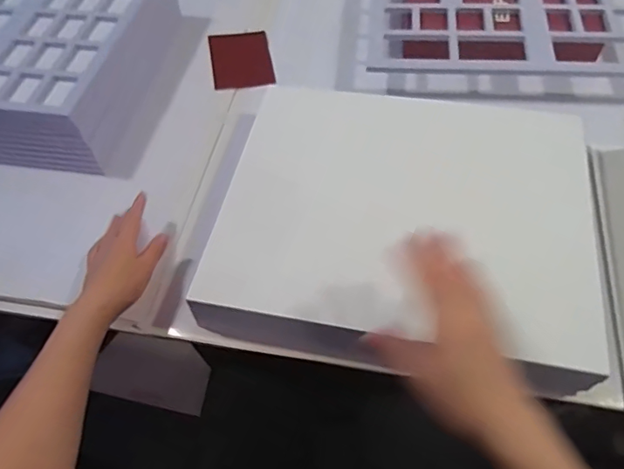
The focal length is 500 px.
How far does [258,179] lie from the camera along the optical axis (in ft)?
2.083

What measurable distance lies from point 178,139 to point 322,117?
0.224m

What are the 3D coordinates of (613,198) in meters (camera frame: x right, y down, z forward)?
(0.386, -0.046, 0.639)

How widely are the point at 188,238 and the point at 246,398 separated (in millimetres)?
233

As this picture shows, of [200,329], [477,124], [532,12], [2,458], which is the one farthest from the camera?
[532,12]

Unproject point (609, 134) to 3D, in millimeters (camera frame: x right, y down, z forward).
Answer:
(454, -154, 759)

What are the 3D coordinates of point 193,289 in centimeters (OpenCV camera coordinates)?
(-12.8, 5.9, 54.7)

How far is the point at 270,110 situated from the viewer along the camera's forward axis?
69.9cm

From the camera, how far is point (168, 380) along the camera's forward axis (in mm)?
1146

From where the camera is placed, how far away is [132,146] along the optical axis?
31.88 inches

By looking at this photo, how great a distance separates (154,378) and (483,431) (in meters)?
0.927

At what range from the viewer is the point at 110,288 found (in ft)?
1.781

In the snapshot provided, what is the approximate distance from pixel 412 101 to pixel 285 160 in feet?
0.719

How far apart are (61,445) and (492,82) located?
73.8cm

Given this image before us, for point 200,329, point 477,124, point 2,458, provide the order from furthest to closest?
point 477,124, point 200,329, point 2,458

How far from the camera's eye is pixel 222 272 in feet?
1.824

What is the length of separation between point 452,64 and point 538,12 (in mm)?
179

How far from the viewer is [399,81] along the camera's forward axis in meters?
0.800

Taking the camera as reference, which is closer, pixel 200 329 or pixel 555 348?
pixel 555 348

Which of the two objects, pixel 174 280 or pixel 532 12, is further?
pixel 532 12

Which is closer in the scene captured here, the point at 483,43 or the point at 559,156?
the point at 559,156

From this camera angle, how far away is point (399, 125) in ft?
2.329

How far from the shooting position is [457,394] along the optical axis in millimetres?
370
